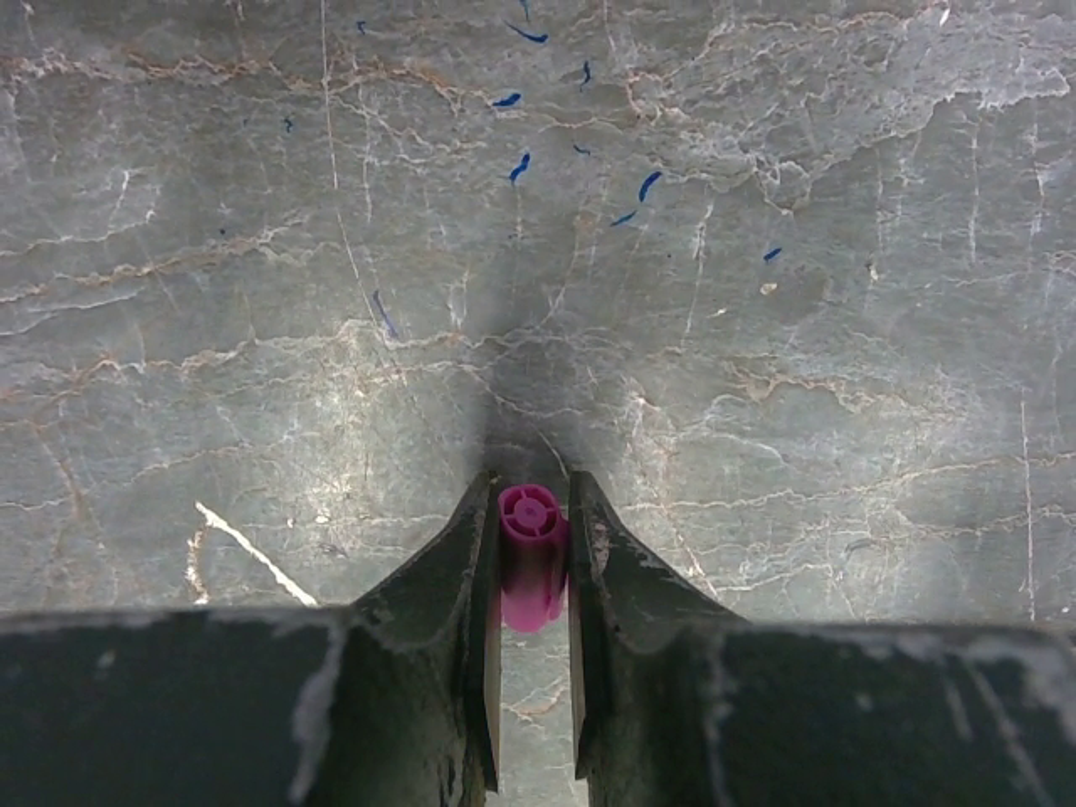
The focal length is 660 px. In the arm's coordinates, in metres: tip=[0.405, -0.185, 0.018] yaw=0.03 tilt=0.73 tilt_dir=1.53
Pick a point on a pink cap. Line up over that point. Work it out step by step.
Pink cap: pixel (532, 564)
Where the gripper would land: (538, 487)
Gap right in the image: about -0.002 m
Gap up in the image: about -0.009 m
Image right, in the arm's axes = (cos(yaw), sin(yaw)) = (cos(0.03), sin(0.03)) = (1.000, 0.030)
Image up, in the arm's axes = (-sin(yaw), cos(yaw)) = (-0.030, 1.000)
Move = gap right * image right + gap up * image up = -0.002 * (1.000, 0.030) + (-0.009) * (-0.030, 1.000) = (-0.002, -0.009) m
Goal = tip + move = (0.405, -0.185) + (-0.002, -0.009) = (0.403, -0.194) m
Distance to move = sqrt((-0.002)^2 + (-0.009)^2) = 0.009 m
Lined up before moving (within 0.02 m)? 0.009 < 0.02, so yes
